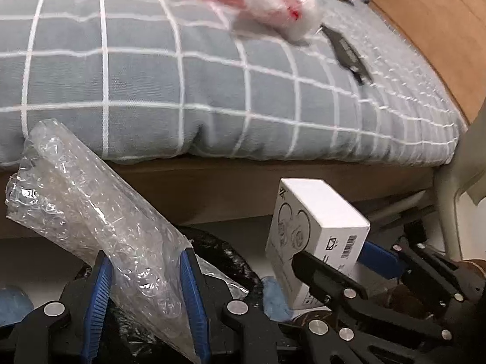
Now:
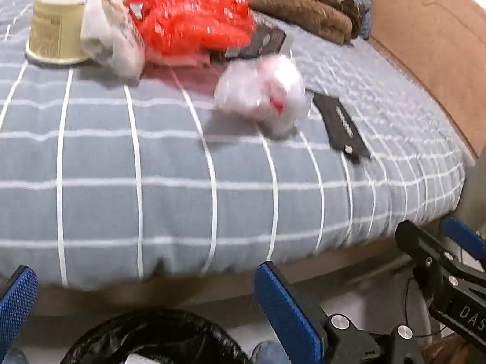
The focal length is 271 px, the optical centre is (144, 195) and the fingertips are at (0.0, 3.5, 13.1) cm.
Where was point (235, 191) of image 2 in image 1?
[264, 74]
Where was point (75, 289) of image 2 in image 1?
[113, 158]
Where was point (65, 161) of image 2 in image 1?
[109, 34]
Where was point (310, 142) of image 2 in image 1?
[321, 54]
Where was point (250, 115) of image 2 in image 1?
[271, 19]
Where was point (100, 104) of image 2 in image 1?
[134, 0]
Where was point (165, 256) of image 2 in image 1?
[204, 124]
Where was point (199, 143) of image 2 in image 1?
[229, 33]
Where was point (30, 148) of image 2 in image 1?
[71, 25]
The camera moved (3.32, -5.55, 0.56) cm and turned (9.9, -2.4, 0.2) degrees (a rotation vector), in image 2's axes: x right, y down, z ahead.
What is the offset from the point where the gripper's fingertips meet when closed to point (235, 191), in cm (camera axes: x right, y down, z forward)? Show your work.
Match in image 1: (264, 74)
Lens distortion: too large to triangulate
Depth by eye ≈ 17.3 cm
Right of the camera ≈ 6.1 cm
Down from the camera ≈ -0.2 cm
From the fingertips = (right, down, depth) − fingertips = (6.1, -0.2, 17.3) − (0.0, 3.5, 13.1) = (6.1, -3.7, 4.2) cm
Would closing now pinch that exact spot? no
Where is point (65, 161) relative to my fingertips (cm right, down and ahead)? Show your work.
Match in image 1: (109, 34)
Lens distortion: too large to triangulate
Depth by eye ≈ 16.5 cm
Right of the camera ≈ -5.0 cm
Down from the camera ≈ -2.1 cm
From the fingertips = (right, down, depth) − fingertips = (-5.0, -2.1, 16.5) − (0.0, 3.5, 13.1) = (-5.0, -5.6, 3.4) cm
Would closing now pinch that exact spot? no
